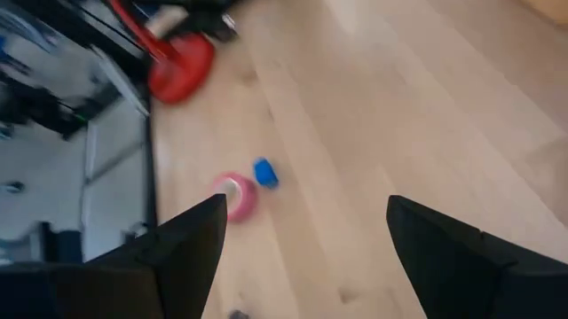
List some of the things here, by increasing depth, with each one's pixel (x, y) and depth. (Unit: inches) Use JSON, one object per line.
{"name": "blue block", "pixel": [265, 175], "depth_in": 13.8}
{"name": "pink tape roll", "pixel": [240, 191], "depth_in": 14.0}
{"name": "red round base", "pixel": [172, 79], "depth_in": 20.7}
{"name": "small dark object", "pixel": [15, 185], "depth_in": 113.2}

